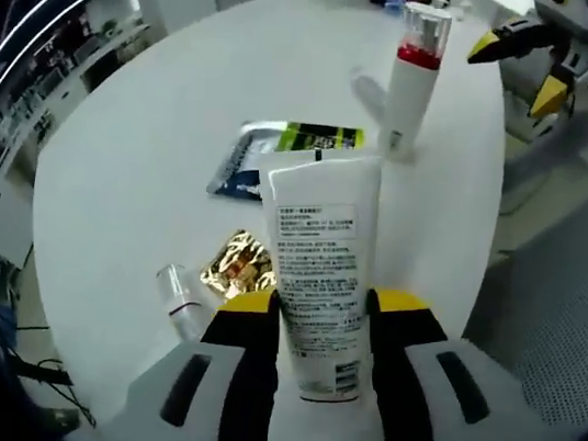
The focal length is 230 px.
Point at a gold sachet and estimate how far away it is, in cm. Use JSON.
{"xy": [237, 266], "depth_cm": 19.3}
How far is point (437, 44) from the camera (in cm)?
13.8
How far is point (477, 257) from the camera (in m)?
0.188
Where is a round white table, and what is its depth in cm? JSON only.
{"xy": [140, 129], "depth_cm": 30.9}
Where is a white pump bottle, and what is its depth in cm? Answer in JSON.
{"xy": [410, 83], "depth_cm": 16.9}
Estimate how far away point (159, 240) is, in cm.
20.6
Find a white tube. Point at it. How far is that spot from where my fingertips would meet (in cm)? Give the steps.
Where the fingertips would meet: at (312, 281), depth ≈ 12.4 cm
White tube: at (319, 261), depth ≈ 9.2 cm
Forward = object depth - fingertip depth = 9.2 - 12.4 = -3.2 cm
Right of the fingertips ≈ 0.4 cm
Down from the fingertips ≈ -2.2 cm
Total distance = √(forward² + right² + down²) = √((-3.2)² + 0.4² + (-2.2)²) = 3.9 cm
